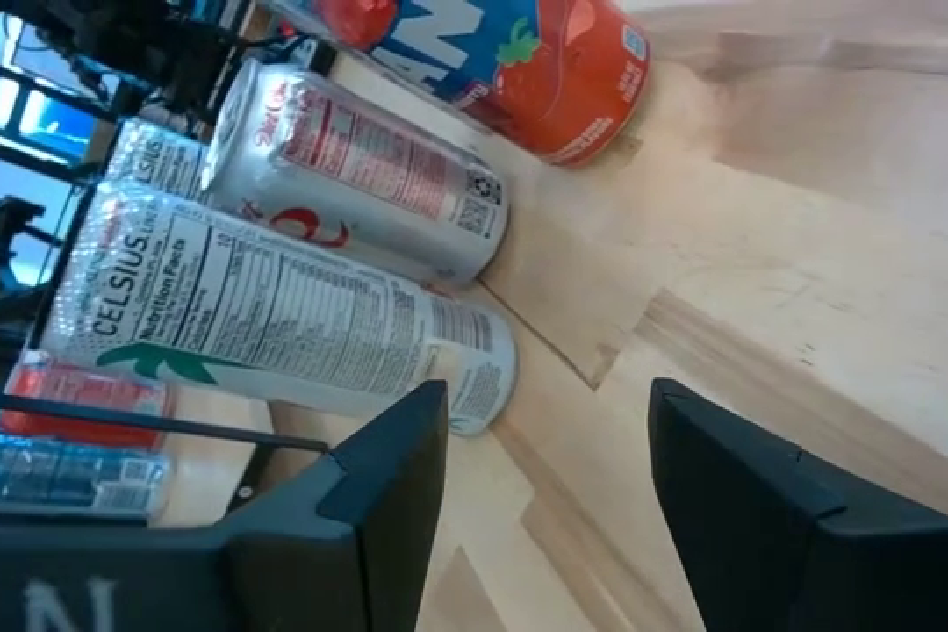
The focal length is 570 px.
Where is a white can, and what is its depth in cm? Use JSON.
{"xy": [201, 301], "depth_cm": 16.5}
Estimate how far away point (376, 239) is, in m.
0.24
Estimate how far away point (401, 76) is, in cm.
20.0
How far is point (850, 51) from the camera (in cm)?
16.6
